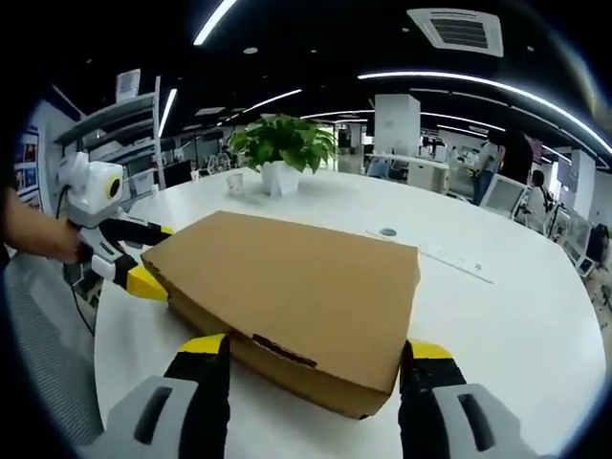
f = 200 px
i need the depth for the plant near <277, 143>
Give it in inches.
About 23.2 in from the camera.
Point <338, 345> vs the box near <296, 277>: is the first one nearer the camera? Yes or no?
Yes.
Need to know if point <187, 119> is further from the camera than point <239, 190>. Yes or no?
Yes.
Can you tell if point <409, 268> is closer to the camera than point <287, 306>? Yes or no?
No.
